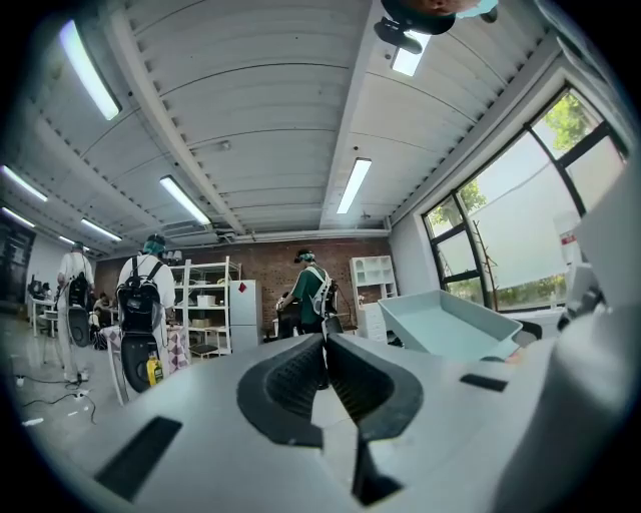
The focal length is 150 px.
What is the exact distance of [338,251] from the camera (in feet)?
12.70

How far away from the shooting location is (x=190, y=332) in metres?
2.60

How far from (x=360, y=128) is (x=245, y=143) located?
1451mm

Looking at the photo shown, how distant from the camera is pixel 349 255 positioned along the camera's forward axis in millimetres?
3881

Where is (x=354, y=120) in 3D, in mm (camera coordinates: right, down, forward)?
(354, -1622, 1390)

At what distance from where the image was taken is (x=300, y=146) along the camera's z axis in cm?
171.5

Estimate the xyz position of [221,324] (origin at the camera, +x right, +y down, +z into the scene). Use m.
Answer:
(-2.412, 1.560, 3.001)

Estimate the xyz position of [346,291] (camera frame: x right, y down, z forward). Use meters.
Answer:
(0.543, 0.806, 3.623)

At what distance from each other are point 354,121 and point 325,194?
1.34 meters

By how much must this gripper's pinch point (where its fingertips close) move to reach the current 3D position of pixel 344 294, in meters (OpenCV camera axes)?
(0.483, 0.821, 3.488)

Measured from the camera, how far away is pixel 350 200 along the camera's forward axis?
2.45 metres

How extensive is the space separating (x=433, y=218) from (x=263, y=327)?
14.977 feet

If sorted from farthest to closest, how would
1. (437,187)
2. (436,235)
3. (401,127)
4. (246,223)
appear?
(246,223) > (436,235) > (437,187) > (401,127)

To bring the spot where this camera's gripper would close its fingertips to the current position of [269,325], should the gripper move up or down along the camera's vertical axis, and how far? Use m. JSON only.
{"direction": "down", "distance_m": 1.492}

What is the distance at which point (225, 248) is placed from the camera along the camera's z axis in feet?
11.56

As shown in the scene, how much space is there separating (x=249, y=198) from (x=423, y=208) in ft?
11.79

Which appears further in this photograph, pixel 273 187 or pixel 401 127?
pixel 273 187

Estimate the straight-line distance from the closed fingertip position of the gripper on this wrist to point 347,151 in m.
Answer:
2.35

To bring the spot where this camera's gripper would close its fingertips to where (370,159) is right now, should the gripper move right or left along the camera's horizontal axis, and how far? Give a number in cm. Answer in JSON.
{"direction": "right", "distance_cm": 56.6}

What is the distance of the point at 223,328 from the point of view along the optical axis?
2.51m

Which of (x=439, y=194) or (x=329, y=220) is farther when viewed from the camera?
(x=329, y=220)

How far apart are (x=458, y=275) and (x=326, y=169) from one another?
3168mm

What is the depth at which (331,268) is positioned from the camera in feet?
12.24

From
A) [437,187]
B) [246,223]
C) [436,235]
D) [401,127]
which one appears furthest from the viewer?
[246,223]

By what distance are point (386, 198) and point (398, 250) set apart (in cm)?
146.8

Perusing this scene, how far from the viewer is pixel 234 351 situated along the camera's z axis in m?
2.38
